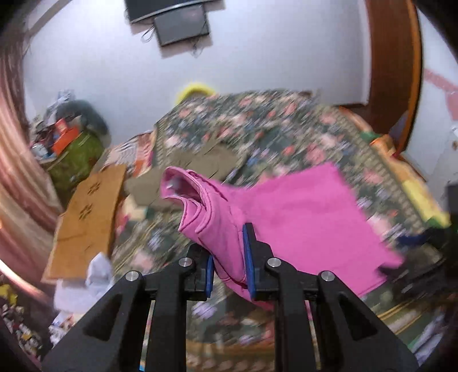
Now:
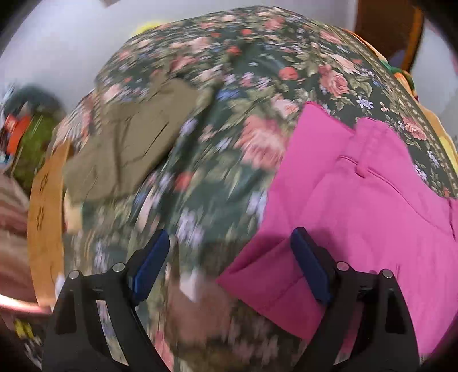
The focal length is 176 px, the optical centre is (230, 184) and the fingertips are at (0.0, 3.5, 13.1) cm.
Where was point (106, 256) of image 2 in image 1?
[160, 240]
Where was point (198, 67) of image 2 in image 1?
[236, 140]
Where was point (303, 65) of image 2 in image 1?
[298, 145]
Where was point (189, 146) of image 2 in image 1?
[229, 186]
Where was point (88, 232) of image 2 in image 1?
[151, 222]
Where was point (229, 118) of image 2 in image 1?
[252, 173]
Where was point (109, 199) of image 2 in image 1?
[167, 209]
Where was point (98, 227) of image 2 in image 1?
[158, 222]
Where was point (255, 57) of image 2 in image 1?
[272, 138]
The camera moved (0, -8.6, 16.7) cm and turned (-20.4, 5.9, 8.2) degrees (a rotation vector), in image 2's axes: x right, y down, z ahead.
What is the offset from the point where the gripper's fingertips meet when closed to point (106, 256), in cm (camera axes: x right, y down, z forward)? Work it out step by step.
In image 1: (160, 240)
Lens distortion: too large to triangulate
Depth by eye ≈ 18.9 cm
Right of the camera ≈ -17.7 cm
Down from the camera ≈ 10.3 cm
From the fingertips = (right, down, depth) − fingertips = (-17.7, 10.3, 18.9) − (0.0, 3.5, 13.1) = (-17.7, 6.8, 5.8) cm
Between the fingers? no
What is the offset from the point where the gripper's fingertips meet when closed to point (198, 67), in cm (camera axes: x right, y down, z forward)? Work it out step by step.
In image 1: (236, 140)
Lens distortion: too large to triangulate
Depth by eye ≈ 22.1 cm
Right of the camera ≈ -4.8 cm
Down from the camera ≈ -17.7 cm
From the fingertips = (right, down, depth) − fingertips = (-4.8, -17.7, 22.1) − (0.0, 3.5, 13.1) = (-4.8, -21.2, 9.0) cm
Between the fingers? no
